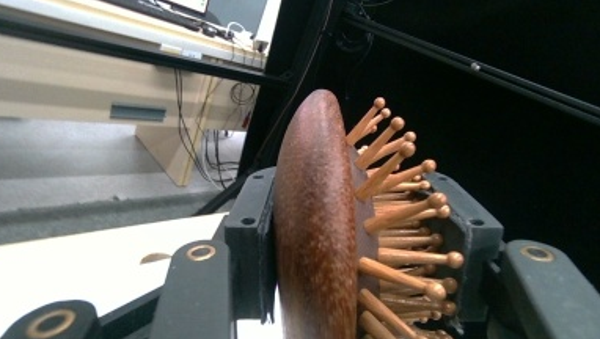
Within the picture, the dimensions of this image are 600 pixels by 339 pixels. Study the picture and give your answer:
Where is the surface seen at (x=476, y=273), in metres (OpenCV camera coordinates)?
(0.043, 0.025, 0.080)

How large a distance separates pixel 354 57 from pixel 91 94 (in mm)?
1008

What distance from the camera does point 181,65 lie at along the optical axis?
1062mm

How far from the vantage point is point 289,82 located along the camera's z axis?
1.387 metres

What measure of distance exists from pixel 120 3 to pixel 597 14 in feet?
4.958

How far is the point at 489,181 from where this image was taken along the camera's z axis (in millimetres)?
1047

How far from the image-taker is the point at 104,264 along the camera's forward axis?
0.416 metres

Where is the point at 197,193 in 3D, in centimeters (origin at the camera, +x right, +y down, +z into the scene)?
(-51.2, 12.2, 171.8)

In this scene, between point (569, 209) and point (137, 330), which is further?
point (569, 209)

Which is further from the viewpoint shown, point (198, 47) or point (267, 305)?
point (198, 47)

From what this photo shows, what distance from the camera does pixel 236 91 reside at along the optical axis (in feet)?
5.358

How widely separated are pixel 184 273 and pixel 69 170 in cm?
174.6

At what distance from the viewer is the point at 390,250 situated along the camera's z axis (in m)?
0.090

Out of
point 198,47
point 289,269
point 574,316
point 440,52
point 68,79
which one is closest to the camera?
point 574,316

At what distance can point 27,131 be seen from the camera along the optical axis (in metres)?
1.647

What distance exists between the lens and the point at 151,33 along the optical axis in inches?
48.80

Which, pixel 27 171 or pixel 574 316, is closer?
pixel 574 316

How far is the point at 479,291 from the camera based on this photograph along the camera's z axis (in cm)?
8.1

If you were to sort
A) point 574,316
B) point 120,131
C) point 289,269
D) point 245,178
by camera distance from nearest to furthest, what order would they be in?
1. point 574,316
2. point 289,269
3. point 245,178
4. point 120,131

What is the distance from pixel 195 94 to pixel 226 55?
0.219 metres

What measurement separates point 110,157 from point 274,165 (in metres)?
0.846

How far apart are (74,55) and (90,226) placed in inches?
23.74

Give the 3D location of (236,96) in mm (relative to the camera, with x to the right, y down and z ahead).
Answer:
(-302, -348, 1647)
